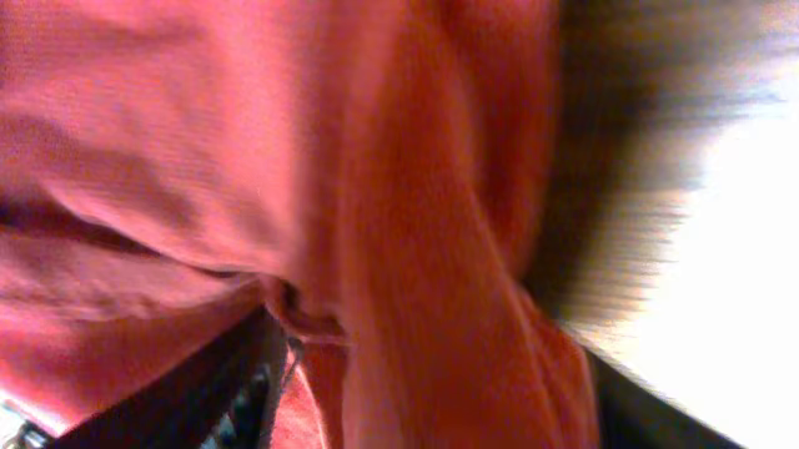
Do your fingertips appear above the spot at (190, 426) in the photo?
Yes.
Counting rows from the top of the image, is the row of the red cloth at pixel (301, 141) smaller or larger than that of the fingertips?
The row number is smaller for the red cloth at pixel (301, 141).
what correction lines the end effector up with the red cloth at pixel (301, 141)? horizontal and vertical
Slide 17 mm left and 54 mm up.
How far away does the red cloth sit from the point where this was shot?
Around 76 mm.
